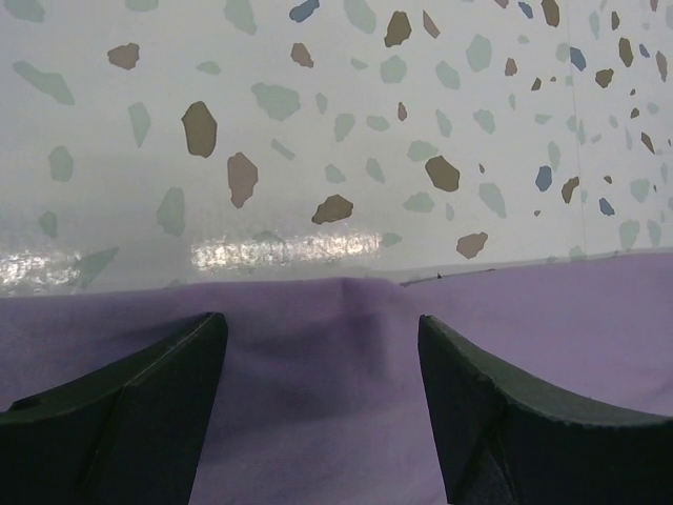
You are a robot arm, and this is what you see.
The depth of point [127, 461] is 3.1 inches.
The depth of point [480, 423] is 3.3 inches.
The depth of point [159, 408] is 3.7 inches.
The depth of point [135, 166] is 5.6 inches.
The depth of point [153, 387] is 3.6 inches.
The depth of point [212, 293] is 5.9 inches.
